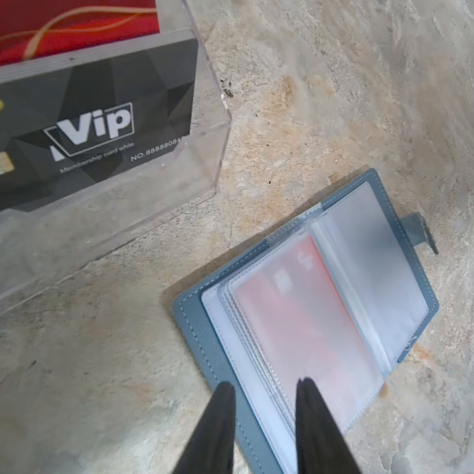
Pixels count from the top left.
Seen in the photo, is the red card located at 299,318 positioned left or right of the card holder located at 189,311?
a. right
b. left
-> a.
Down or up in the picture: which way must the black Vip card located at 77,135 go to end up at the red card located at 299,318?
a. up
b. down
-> b.
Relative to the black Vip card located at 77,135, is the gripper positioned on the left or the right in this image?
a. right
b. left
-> a.
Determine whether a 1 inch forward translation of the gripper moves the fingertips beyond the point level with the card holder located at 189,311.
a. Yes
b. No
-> b.
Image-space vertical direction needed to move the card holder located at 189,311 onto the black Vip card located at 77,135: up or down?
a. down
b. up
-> b.
